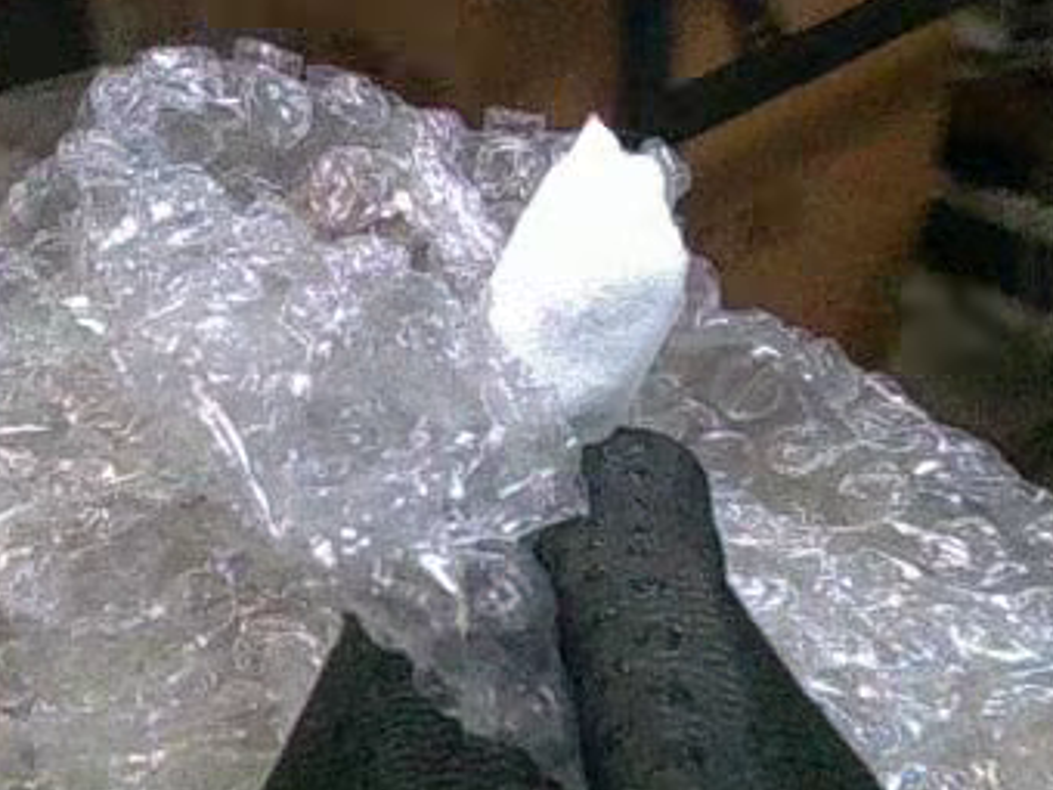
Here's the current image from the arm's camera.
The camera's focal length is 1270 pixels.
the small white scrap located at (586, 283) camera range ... 8 cm
